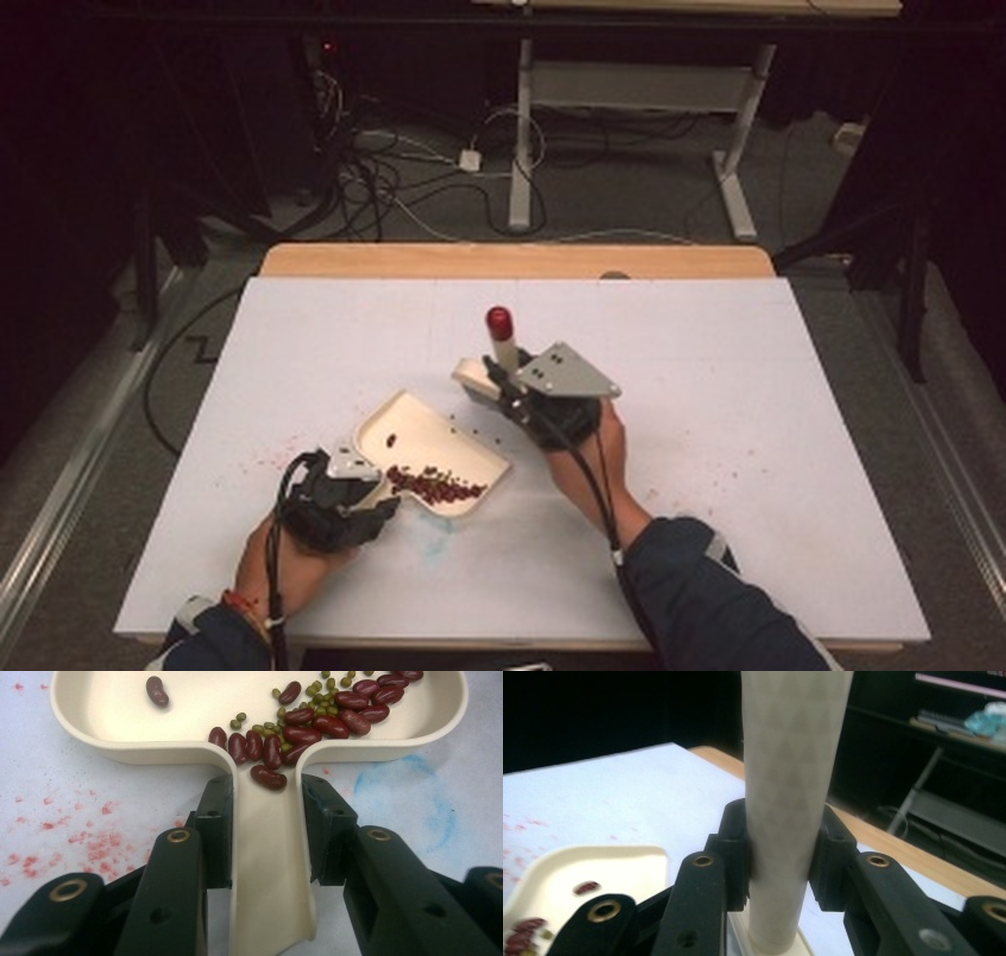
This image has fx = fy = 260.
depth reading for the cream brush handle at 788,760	2.5 inches.
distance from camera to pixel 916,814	57.6 inches.
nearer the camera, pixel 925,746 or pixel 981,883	Pixel 981,883.
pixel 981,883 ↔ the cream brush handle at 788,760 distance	17.4 inches.
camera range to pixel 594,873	9.1 inches.
